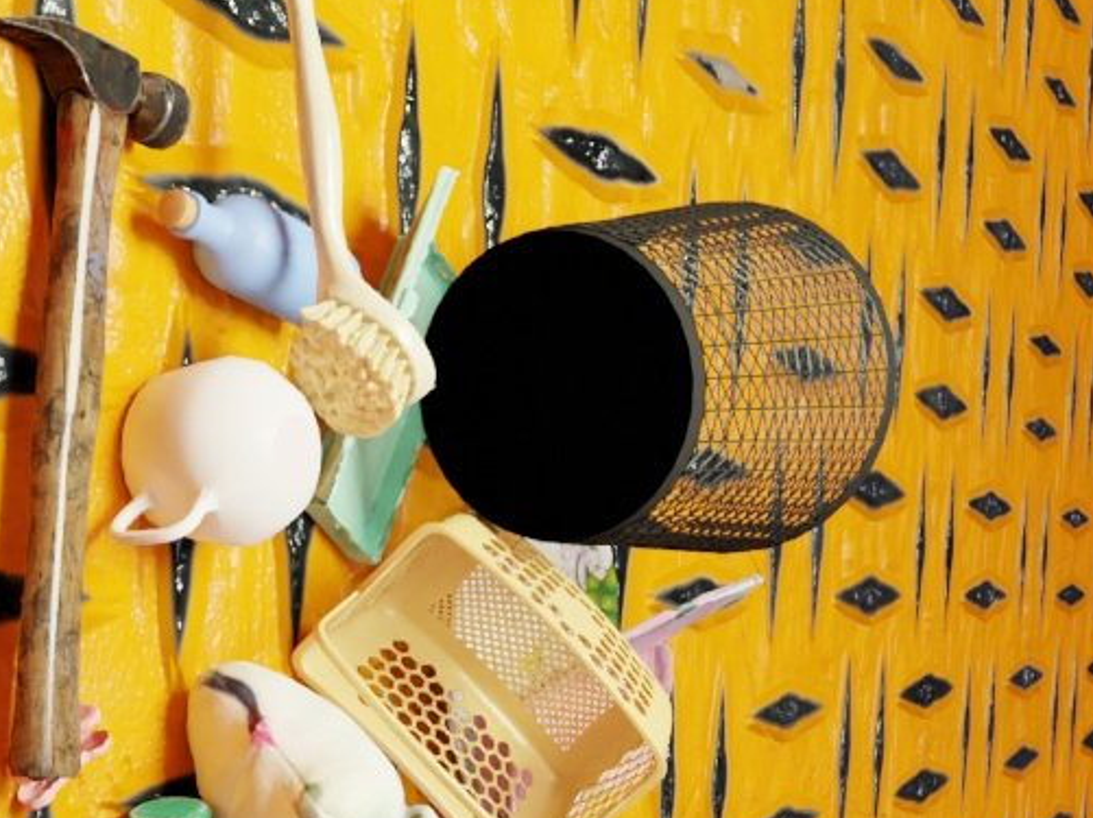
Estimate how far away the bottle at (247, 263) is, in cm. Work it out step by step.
Edges: (158, 207), (318, 293)
Actual size ≈ 9.0 cm
Size in pixels = √((318 − 158)² + (293 − 207)²) = 182 px
Focal length ≈ 2000 px
Distance from the camera = focal length × actual size / size in pixels = 2000 × 9.0 / 182 = 98.9 cm
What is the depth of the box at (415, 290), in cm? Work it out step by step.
Edges: (455, 175), (325, 534)
Actual size ≈ 21.1 cm
Size in pixels = √((455 − 325)² + (534 − 175)²) = 382 px
Distance from the camera = focal length × actual size / size in pixels = 2000 × 21.1 / 382 = 110.5 cm
